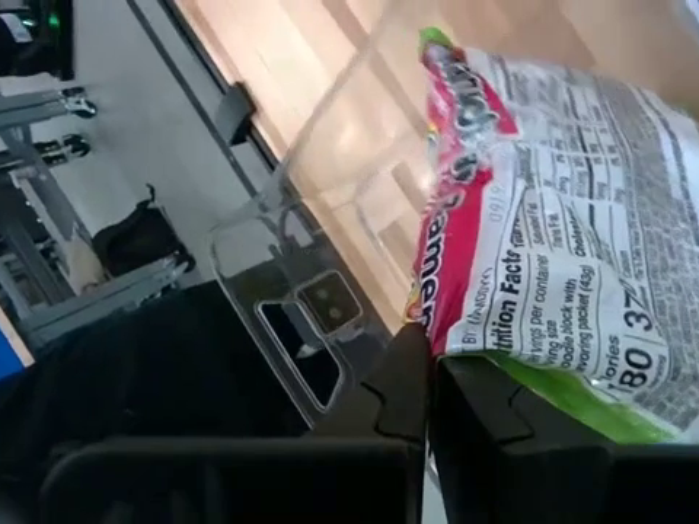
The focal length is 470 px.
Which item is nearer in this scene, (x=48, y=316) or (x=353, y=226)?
(x=353, y=226)

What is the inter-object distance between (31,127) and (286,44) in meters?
3.681

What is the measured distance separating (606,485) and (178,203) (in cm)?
280.7

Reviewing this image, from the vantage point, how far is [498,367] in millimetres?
79

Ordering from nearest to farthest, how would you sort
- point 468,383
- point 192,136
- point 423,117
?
point 468,383 → point 423,117 → point 192,136

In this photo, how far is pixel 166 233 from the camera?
291.7 centimetres

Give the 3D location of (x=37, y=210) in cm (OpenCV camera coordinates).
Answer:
(-196.7, -32.7, 311.7)

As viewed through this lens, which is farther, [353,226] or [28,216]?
[28,216]

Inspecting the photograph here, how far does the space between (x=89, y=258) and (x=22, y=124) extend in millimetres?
911

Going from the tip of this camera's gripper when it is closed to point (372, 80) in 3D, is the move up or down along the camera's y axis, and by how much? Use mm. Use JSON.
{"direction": "up", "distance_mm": 125}

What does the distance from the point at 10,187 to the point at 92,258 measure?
75.9 centimetres

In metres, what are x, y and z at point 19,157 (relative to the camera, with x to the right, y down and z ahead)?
(-2.091, -0.663, 3.146)

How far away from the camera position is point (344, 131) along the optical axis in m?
0.310

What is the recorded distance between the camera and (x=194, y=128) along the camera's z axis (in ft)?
7.119

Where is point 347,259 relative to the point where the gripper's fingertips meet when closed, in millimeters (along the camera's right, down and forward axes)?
(-19, -21, 258)

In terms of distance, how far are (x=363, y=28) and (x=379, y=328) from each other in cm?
20.8

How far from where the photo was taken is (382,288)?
350mm

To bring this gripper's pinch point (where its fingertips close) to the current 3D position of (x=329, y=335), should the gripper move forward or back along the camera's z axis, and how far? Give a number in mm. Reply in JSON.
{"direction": "forward", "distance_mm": 233}

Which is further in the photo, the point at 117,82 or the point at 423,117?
the point at 117,82

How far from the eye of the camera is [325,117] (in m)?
0.318

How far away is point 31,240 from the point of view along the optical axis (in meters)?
3.026

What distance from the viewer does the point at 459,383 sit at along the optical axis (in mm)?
74

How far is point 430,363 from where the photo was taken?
0.085m

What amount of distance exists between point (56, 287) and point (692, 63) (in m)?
3.383

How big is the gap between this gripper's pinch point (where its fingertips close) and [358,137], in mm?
219

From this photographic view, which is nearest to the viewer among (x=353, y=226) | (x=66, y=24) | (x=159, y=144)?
(x=353, y=226)

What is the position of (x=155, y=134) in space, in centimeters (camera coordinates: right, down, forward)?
(-99.8, -65.8, 251.4)
